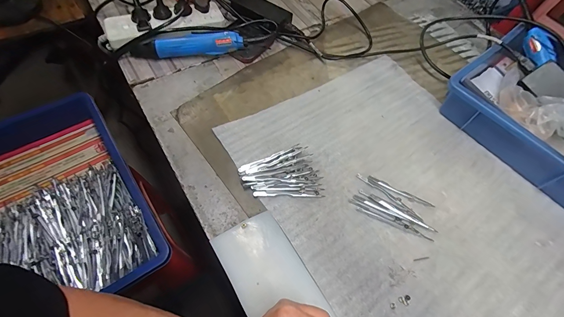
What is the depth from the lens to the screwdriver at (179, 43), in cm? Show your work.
Opposite edges: (129, 49), (243, 41)
Actual size across the line of sight ~ 22.6 cm
Size in the image = sqrt((243 - 129)**2 + (49 - 41)**2) = 114 px
Focal length ~ 290 px
Depth = focal length * actual size / size in the image = 290 * 22.6 / 114 = 57.5 cm
